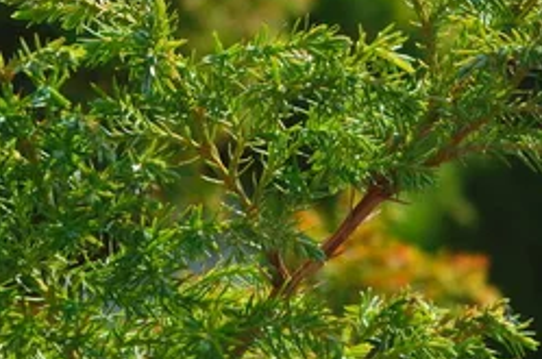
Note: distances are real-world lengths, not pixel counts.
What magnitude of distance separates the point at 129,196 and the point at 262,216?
0.73ft

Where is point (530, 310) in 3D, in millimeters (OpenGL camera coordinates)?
(2243, -1134, -13188)

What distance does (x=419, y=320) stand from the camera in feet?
8.41

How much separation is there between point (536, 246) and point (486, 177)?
92 cm

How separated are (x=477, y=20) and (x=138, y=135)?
60cm

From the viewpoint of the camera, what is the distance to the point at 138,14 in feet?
8.09

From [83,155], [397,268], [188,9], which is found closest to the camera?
[83,155]

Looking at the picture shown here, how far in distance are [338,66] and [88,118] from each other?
0.41 m

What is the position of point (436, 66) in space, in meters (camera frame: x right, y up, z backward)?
(0.28, 0.19, -2.54)

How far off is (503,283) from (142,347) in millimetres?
10994

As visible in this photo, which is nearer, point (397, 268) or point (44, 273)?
point (44, 273)

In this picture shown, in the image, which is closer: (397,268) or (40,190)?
(40,190)

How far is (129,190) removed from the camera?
2403 millimetres

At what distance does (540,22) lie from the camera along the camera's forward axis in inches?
96.1

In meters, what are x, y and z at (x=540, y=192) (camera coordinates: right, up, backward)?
(2.39, -0.12, -13.44)

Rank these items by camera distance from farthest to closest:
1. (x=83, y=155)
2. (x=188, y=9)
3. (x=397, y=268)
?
(x=188, y=9)
(x=397, y=268)
(x=83, y=155)

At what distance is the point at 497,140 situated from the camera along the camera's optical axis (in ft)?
8.07

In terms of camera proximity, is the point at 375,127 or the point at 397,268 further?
the point at 397,268

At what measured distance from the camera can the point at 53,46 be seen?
8.09 ft

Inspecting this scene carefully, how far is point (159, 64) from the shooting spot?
2452 millimetres

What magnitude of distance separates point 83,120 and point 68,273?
0.95 ft

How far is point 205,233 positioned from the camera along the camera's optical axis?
8.00 ft

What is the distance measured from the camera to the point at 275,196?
258cm
